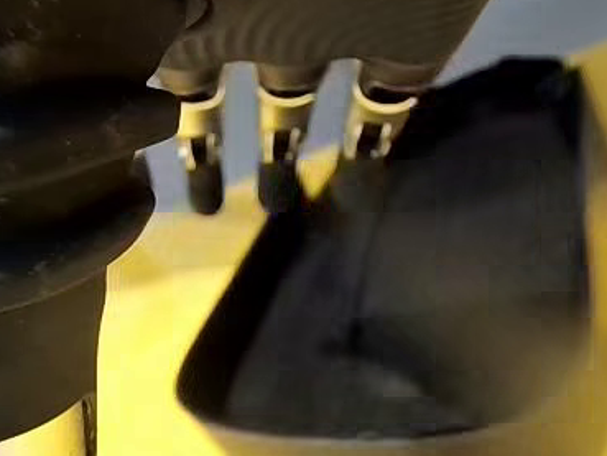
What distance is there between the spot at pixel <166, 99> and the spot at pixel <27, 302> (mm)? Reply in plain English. About 29 mm.
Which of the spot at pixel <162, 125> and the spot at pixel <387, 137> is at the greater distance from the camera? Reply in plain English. The farther one is the spot at pixel <387, 137>.
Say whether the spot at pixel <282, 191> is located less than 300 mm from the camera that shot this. yes
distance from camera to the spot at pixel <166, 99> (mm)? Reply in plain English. 60 mm or so.
